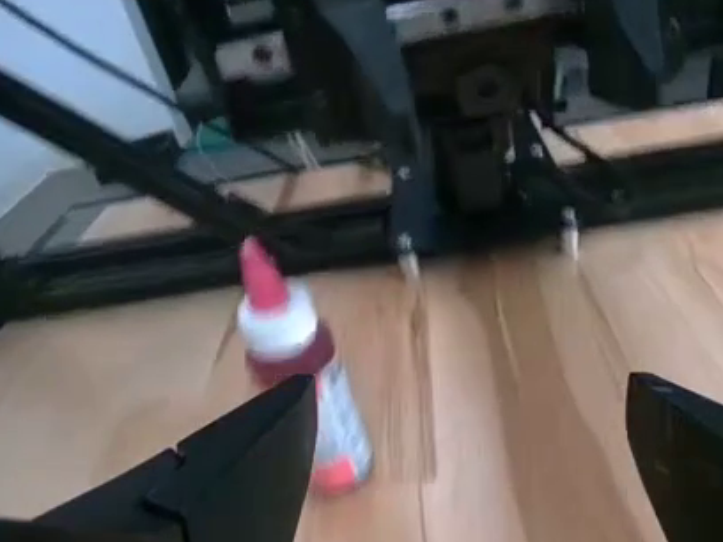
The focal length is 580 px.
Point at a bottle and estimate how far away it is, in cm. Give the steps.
Location: (291, 348)
Endpoints: (261, 383), (333, 347)
Size in the image = sqrt((333 - 261)**2 + (383 - 347)**2) = 80 px
Real size ~ 3.0 cm
Distance from the camera = focal length * real size / size in the image = 580 * 3.0 / 80 = 21.8 cm
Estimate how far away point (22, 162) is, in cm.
285.5
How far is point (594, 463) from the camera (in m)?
0.24
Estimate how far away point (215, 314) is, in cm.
38.5
